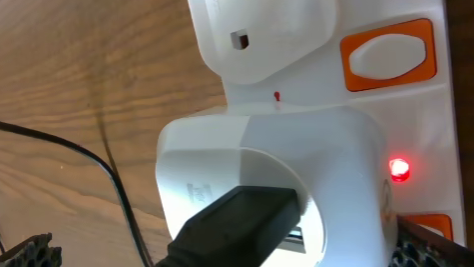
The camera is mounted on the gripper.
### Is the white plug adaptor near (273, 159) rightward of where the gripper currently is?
yes

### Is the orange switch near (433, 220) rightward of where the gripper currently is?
yes

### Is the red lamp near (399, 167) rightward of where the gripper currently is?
yes

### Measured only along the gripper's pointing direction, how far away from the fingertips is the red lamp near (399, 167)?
Counting only the direction the gripper points, the red lamp near (399, 167) is ahead of the jaw tips by 0.006 m.

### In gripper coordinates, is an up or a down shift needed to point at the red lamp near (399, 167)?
For pointing at the red lamp near (399, 167), the required vertical shift in the end effector's frame is up.

